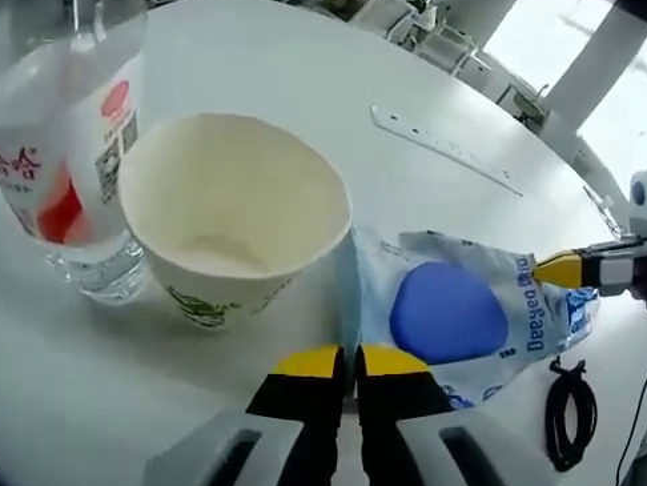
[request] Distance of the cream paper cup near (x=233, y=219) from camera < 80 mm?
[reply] No
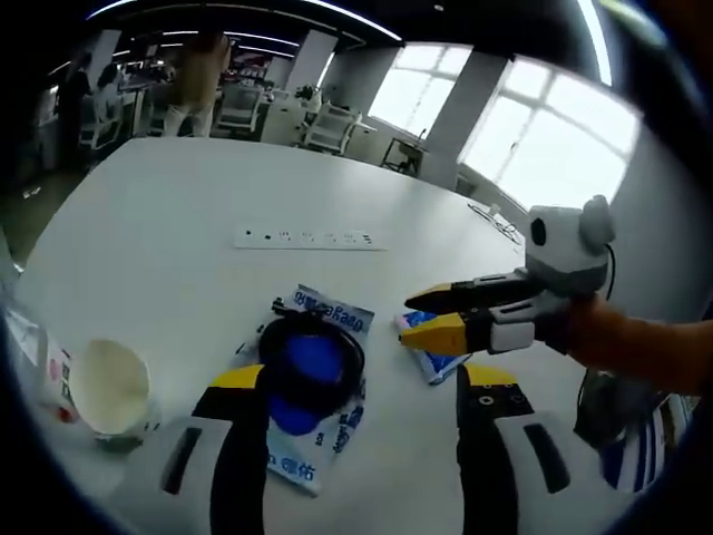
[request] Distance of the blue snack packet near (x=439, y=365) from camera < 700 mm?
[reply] Yes
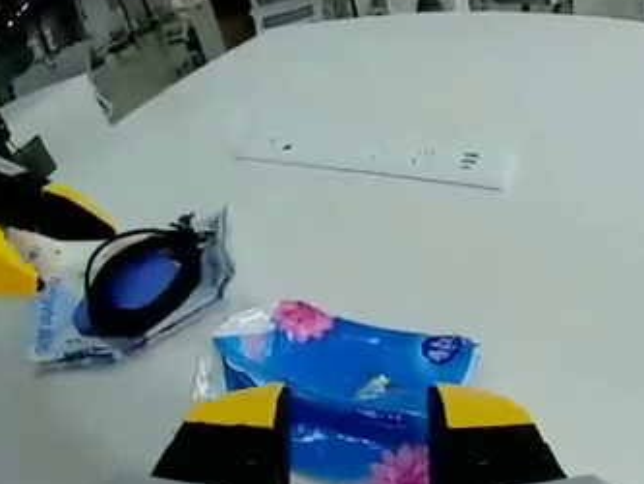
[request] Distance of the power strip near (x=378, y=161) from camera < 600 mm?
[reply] Yes
